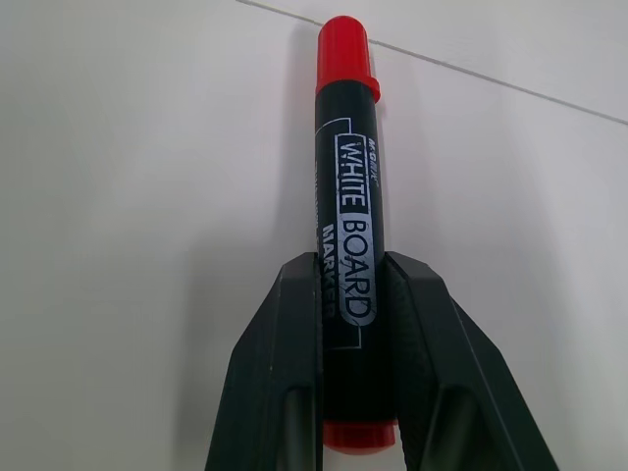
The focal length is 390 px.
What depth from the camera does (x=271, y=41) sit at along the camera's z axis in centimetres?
13.1

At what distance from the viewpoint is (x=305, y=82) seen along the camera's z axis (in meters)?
0.126

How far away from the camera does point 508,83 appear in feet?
0.480

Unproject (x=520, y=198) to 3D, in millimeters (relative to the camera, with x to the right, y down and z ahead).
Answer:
(69, -12, 126)

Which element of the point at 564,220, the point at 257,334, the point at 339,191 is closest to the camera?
the point at 257,334

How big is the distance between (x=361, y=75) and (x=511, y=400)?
86 mm

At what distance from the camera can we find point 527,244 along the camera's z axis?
4.69 inches

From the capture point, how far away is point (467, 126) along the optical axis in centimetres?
13.2

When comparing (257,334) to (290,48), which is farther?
(290,48)

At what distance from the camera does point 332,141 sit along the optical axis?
0.098 m

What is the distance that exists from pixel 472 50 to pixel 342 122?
8.4 cm

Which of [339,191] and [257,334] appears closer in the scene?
[257,334]

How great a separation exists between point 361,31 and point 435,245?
68 mm

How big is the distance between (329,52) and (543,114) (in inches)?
3.50

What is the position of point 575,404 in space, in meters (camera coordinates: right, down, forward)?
(0.071, 0.045, 0.102)

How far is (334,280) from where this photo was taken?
85mm

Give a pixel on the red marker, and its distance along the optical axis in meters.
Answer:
(344, 128), 0.098 meters

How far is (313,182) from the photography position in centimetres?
11.3
